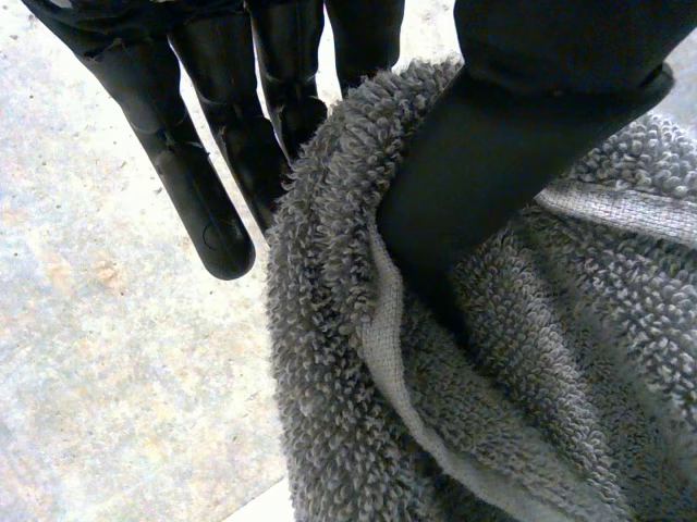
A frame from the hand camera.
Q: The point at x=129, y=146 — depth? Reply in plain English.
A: Along the camera's viewing axis, the point at x=129, y=146 is 62.2 centimeters out.
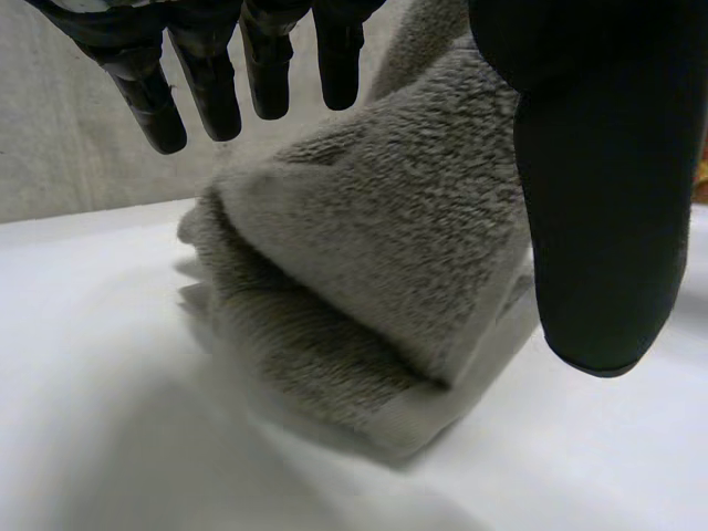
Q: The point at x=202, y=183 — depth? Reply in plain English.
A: Along the camera's viewing axis, the point at x=202, y=183 is 69.5 centimeters out.
